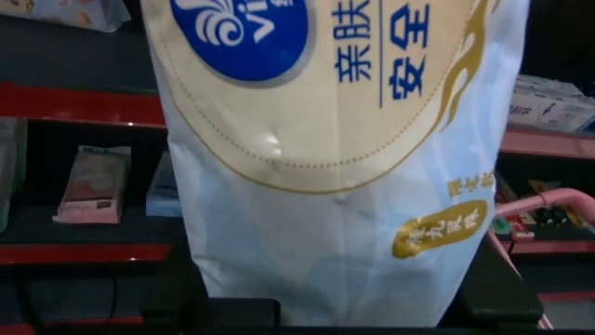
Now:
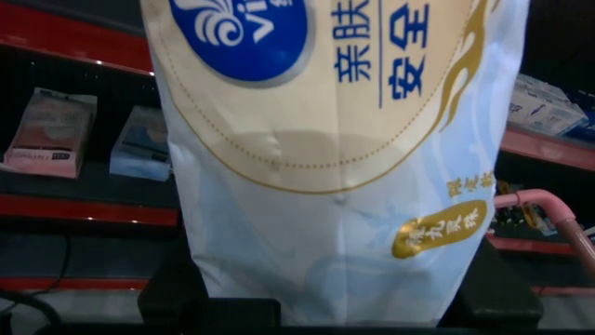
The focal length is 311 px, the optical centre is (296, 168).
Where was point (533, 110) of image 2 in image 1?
[543, 109]
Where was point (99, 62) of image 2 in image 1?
[130, 124]
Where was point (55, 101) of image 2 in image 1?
[96, 156]
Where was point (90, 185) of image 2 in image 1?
[130, 229]
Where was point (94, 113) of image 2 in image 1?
[129, 161]
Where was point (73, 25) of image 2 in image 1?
[107, 96]
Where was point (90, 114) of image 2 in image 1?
[126, 164]
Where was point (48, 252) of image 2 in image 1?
[99, 294]
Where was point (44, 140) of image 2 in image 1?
[89, 192]
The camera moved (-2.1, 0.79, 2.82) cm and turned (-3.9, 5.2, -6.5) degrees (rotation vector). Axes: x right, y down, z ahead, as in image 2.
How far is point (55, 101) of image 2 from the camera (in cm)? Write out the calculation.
Same point in image 1: (96, 156)
Lens distortion: small
Corrected for the turn = (96, 156) rotated by (3.9, -5.2, 6.5) degrees = (56, 107)
Parallax in y = 107 - 101 = 6 px, too small to triangulate
Depth by eye ≈ 66.4 cm
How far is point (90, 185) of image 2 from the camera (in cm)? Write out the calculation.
Same point in image 1: (130, 229)
Lens distortion: small
Corrected for the turn = (130, 229) rotated by (3.9, -5.2, 6.5) degrees = (89, 188)
Parallax in y = 188 - 185 = 3 px, too small to triangulate
Depth by eye ≈ 63.4 cm
